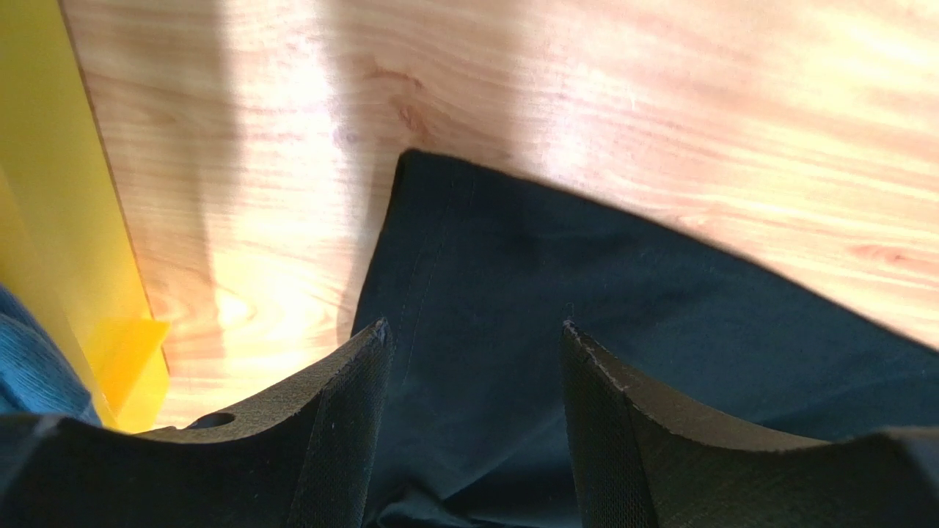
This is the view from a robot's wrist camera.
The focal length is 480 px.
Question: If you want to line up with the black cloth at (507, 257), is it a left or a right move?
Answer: Right

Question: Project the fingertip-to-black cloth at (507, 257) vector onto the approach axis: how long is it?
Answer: 3 cm

